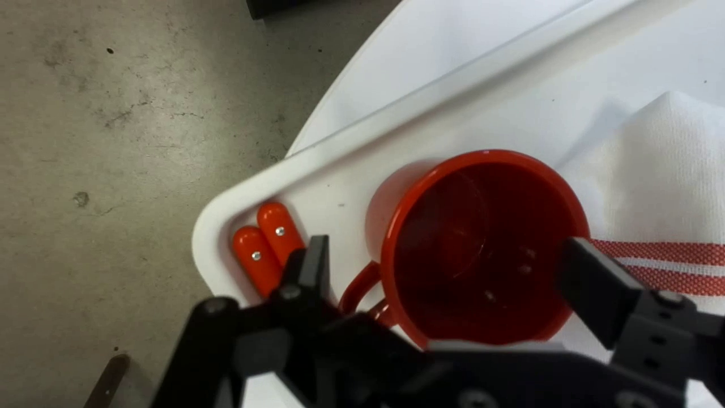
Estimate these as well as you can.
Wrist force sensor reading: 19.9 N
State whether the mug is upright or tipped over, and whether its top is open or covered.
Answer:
The mug is upright with its top open.
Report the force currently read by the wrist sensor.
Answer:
The wrist force sensor reads 19.9 N.
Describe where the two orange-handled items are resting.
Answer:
They are in the corner of the white tray, next to the red mug.
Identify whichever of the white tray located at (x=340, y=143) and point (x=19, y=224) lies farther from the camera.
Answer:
point (x=19, y=224)
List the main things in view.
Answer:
A red mug, two items with orange handles, a white cloth with red stripes, a white tray on a white surface, a concrete-looking floor and parts of a black gripper are in view.
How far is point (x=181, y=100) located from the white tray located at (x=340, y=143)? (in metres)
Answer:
0.843 meters
